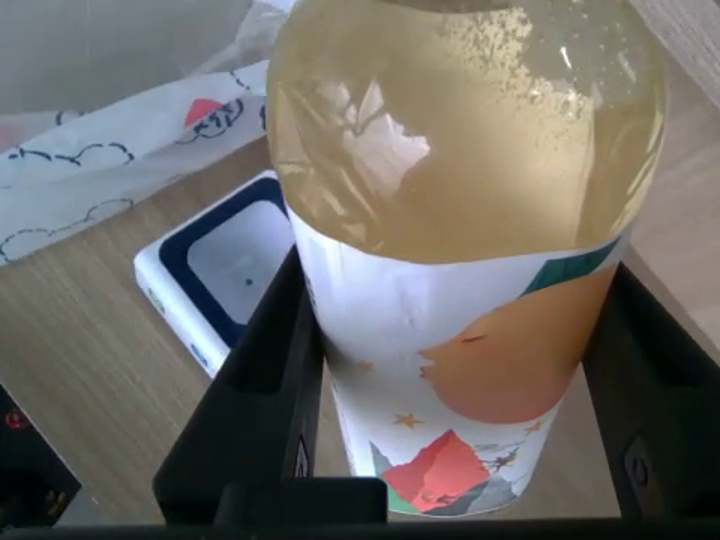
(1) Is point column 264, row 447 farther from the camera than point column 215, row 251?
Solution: no
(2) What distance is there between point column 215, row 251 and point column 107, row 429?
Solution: roughly 13.1 cm
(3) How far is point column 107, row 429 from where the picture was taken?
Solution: roughly 32.0 cm
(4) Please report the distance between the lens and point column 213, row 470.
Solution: roughly 6.8 cm
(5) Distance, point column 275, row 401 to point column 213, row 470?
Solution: roughly 1.4 cm
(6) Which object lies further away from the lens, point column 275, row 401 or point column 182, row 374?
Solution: point column 182, row 374
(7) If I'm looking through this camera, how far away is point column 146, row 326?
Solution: roughly 34.5 cm
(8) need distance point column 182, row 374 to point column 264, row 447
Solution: roughly 29.2 cm
